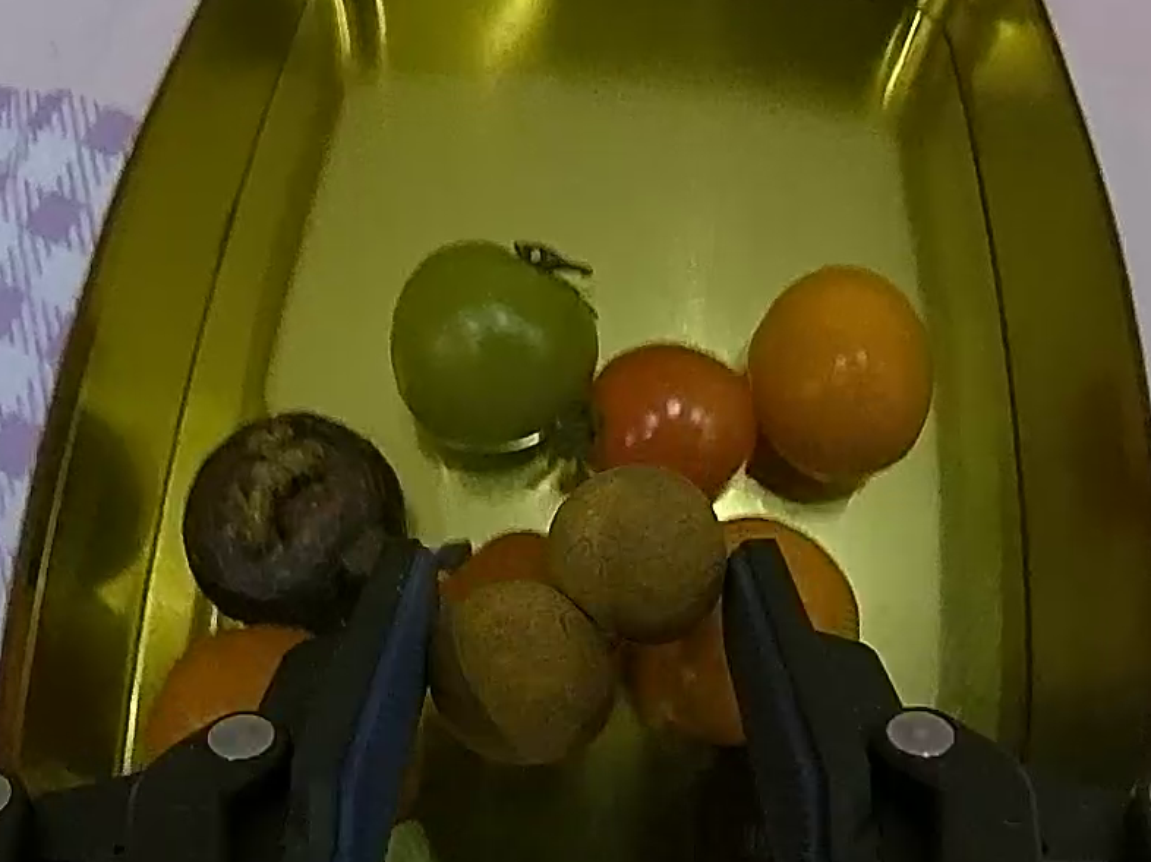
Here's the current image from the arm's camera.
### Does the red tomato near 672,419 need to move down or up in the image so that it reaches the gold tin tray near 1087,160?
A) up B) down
A

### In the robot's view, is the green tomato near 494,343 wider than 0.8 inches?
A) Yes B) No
A

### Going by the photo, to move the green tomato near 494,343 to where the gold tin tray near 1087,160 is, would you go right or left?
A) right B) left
A

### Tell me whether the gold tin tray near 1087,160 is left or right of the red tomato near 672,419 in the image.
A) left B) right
B

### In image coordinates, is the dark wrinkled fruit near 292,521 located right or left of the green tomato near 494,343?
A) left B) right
A

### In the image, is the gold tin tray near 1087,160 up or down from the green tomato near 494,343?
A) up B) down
A

